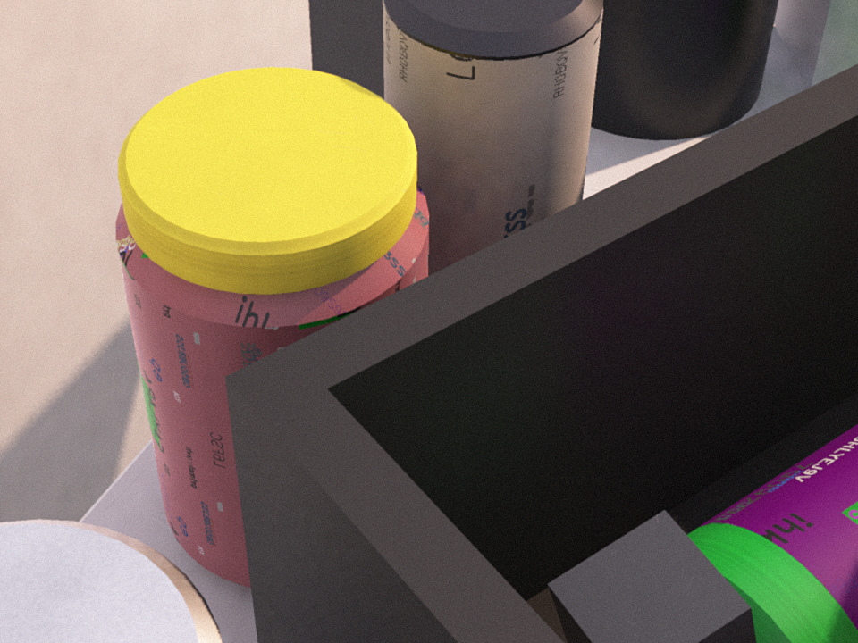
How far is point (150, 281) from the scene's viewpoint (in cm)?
32.8

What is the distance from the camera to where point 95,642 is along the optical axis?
0.838 ft

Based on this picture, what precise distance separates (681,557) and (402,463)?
61 mm

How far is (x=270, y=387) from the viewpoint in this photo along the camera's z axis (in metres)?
0.284

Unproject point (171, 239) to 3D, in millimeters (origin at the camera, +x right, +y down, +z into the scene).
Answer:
(-54, -17, 314)

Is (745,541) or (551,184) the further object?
(551,184)

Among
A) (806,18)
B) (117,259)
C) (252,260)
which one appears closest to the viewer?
(252,260)

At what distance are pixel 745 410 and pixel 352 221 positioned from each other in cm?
14.2

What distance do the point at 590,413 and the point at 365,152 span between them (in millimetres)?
81

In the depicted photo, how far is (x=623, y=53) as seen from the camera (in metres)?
0.512

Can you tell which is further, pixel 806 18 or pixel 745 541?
pixel 806 18

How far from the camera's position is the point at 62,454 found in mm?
851

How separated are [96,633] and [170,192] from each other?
103 mm

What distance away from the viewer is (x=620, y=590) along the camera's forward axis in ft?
0.966

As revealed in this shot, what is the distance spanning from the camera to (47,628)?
0.844 feet

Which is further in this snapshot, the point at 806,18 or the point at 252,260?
the point at 806,18

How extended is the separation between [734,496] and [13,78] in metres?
0.427

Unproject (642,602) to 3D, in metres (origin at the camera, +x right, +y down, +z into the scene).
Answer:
(0.041, 0.054, 0.292)

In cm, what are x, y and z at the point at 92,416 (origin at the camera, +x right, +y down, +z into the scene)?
(-19.4, 5.5, 86.8)

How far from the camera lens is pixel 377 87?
1.691m

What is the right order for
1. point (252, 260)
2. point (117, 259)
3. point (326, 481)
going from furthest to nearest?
point (117, 259)
point (252, 260)
point (326, 481)

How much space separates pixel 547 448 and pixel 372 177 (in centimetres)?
7.7

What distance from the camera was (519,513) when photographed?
1.181ft
